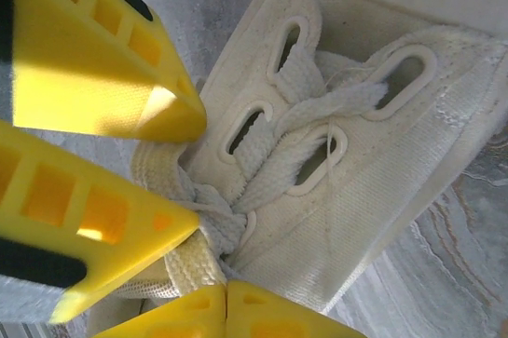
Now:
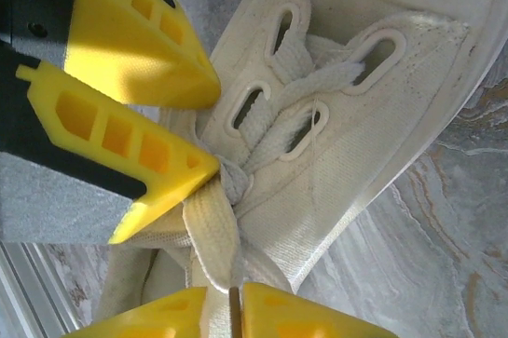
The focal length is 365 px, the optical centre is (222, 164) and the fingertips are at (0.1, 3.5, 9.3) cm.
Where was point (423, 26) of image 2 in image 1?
[457, 43]
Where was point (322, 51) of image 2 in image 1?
[338, 69]
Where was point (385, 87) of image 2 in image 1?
[412, 112]
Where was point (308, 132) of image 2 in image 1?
[323, 163]
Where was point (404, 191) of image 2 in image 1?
[423, 225]
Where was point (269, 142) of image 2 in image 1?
[274, 173]
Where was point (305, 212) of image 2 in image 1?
[319, 256]
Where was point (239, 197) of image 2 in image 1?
[235, 244]
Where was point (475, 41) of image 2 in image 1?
out of view
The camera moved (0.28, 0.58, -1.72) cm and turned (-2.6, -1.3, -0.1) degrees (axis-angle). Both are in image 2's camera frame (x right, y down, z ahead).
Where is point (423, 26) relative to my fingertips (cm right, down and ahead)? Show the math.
Same point in image 1: (457, 43)
Lens distortion: small
Without the rotation = (457, 43) rotated by (2.6, 1.3, 0.1) degrees = (473, 23)
Parallax in x = 473 - 423 = 50 px
Pixels from centre = 473 - 222 = 251 px
Depth = (focal length * move right - pixels from centre * move ahead) / parallax = (365 * 0.28 - 251 * (-1.72)) / 50 = (102.2 - (-431.72)) / 50 = 533.92 / 50 = 10.7 cm
Right of the camera = (x - centre x) * depth / focal length = (423 - 222) * 10.7 / 365 = 5.9 cm
Down from the camera = (y - centre y) * depth / focal length = (26 - 164) * 10.7 / 365 = -4.0 cm
From the fingertips = (right, down, depth) - fingertips = (5.9, -4.0, 10.7) - (0.1, 3.5, 9.3) = (5.8, -7.5, 1.4) cm
Between the fingers? no
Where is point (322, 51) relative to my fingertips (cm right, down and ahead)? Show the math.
Same point in image 1: (338, 69)
Lens distortion: small
Without the rotation = (338, 69) rotated by (2.6, 1.3, 0.1) degrees = (349, 51)
Parallax in x = 349 - 322 = 27 px
Pixels from centre = 349 - 222 = 127 px
Depth = (focal length * move right - pixels from centre * move ahead) / parallax = (365 * 0.28 - 127 * (-1.72)) / 27 = (102.2 - (-218.44)) / 27 = 320.64 / 27 = 11.9 cm
Right of the camera = (x - centre x) * depth / focal length = (322 - 222) * 11.9 / 365 = 3.3 cm
Down from the camera = (y - centre y) * depth / focal length = (51 - 164) * 11.9 / 365 = -3.7 cm
From the fingertips = (right, down, depth) - fingertips = (3.3, -3.7, 11.9) - (0.1, 3.5, 9.3) = (3.2, -7.2, 2.6) cm
Between the fingers? no
